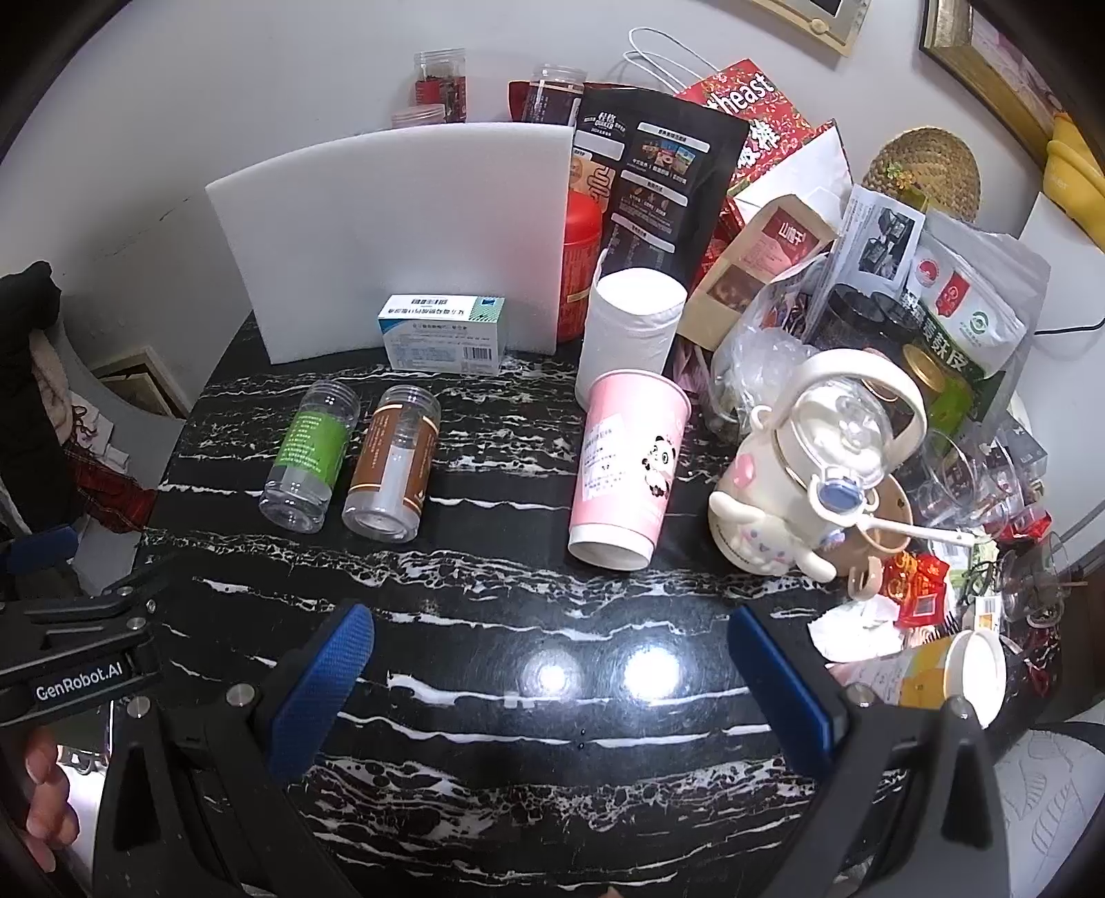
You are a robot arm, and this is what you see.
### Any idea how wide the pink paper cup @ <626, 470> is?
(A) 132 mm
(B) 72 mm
(B)

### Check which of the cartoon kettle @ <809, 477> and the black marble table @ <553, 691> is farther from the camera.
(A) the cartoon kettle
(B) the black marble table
(B)

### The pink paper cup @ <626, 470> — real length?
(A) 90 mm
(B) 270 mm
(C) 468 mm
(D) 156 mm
(D)

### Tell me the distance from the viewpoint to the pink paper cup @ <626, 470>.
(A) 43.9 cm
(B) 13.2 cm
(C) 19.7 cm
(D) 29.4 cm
(D)

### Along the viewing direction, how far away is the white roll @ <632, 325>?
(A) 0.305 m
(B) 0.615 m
(A)

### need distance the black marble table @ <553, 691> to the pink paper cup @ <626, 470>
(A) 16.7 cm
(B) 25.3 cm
(A)

